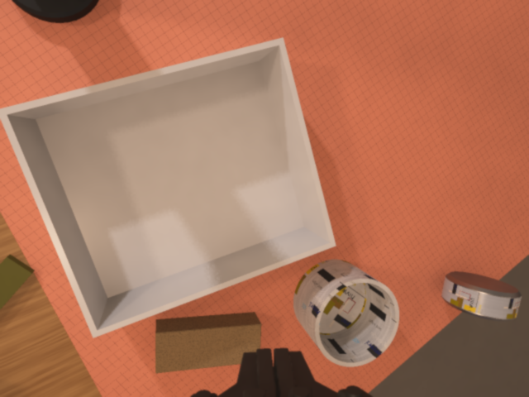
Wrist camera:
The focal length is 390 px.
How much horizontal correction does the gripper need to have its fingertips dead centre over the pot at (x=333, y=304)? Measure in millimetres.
198 millimeters
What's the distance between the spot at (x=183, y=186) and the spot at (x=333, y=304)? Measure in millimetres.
235 millimeters
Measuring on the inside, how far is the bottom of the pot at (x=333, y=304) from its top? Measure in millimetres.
67 millimeters
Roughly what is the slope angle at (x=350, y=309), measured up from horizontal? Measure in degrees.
0 deg
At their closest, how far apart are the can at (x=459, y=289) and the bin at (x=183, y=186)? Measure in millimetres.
190 millimeters
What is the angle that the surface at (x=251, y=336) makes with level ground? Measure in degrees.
0 deg
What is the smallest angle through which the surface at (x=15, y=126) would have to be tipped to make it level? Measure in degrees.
89 deg
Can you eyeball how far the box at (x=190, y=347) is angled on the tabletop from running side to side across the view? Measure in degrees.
2 deg
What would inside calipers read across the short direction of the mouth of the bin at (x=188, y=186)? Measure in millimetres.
192 millimeters
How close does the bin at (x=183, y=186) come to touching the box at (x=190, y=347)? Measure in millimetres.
39 millimeters
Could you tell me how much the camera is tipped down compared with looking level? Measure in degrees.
73 deg
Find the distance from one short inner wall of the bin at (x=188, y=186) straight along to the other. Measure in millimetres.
228 millimeters
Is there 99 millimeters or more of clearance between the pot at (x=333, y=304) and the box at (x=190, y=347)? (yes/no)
No
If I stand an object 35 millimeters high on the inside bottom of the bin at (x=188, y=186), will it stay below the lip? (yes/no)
Yes
